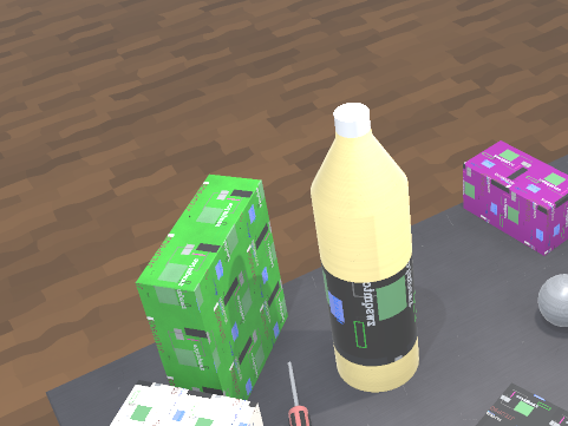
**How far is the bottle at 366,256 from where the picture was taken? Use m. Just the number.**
0.80

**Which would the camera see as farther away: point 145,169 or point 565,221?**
point 145,169

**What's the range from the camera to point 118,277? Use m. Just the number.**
2.54

